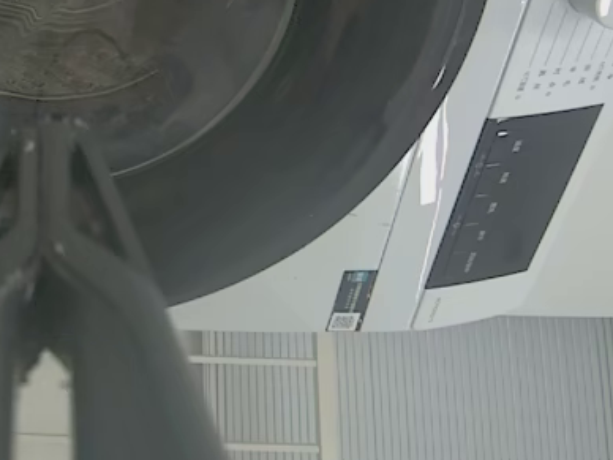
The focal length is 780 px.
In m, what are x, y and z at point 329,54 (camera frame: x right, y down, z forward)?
(0.014, -0.100, 0.460)

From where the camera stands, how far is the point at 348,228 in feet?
1.93

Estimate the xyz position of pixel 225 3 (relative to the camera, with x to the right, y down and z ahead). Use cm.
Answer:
(-4.5, -13.6, 46.8)

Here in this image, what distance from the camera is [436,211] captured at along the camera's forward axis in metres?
0.60

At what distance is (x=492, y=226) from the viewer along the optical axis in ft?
2.06

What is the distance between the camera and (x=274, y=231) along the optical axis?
1.692ft

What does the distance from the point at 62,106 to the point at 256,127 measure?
0.14 metres

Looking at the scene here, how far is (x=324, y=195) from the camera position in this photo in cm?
50.4

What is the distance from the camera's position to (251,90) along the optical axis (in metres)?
0.48

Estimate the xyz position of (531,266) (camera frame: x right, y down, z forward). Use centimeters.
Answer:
(16.3, 2.4, 67.7)

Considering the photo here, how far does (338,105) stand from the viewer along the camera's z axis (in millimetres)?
475

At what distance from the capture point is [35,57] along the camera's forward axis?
1.619 feet

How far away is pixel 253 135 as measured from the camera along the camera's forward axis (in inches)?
19.29
